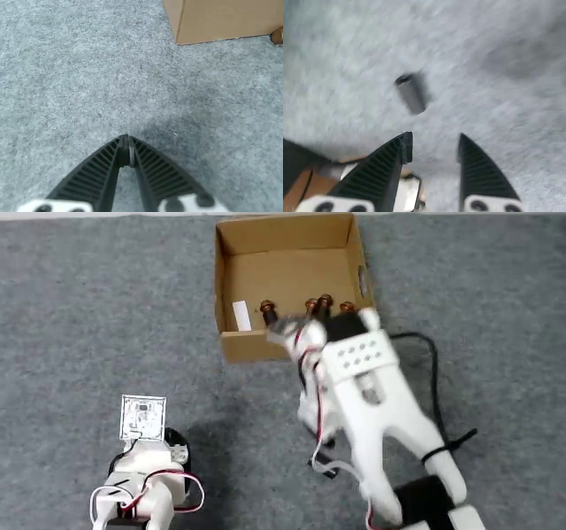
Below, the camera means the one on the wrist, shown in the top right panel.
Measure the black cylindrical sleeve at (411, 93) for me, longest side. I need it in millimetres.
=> I'd say 37 mm.
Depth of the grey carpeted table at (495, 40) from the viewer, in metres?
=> Approximately 0.154 m.
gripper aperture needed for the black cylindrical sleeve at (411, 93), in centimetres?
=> roughly 1.6 cm
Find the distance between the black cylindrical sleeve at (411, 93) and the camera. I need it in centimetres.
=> About 16.9 cm.
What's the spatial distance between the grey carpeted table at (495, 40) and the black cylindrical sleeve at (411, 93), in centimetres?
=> That's roughly 7.9 cm.
